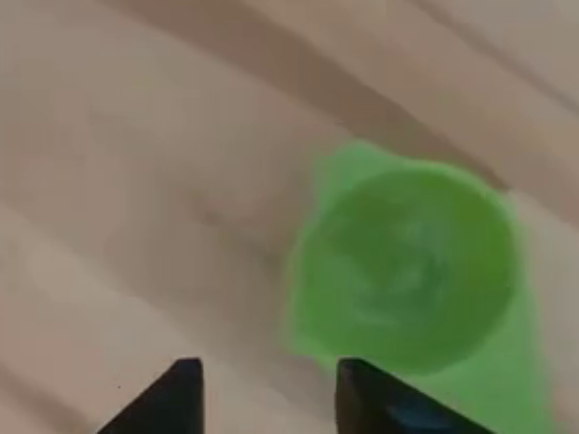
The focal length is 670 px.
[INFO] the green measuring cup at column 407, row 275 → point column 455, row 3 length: 8.1 cm
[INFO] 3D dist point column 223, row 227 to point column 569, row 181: 10.4 cm
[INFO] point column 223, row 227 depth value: 21.0 cm
